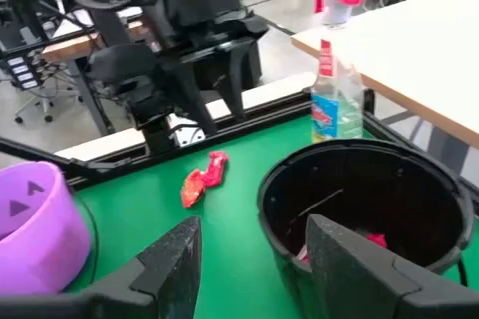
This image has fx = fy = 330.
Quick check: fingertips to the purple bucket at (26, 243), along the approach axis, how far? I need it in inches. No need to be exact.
about 9 inches
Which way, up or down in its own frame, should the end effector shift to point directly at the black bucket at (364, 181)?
down
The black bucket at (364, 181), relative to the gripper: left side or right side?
right
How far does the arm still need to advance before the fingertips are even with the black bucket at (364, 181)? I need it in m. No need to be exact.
about 0.25 meters
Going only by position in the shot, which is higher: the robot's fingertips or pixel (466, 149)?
pixel (466, 149)
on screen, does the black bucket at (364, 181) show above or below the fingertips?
above
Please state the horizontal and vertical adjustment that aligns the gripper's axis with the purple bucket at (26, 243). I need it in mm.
231 millimeters to the left; 140 millimeters down
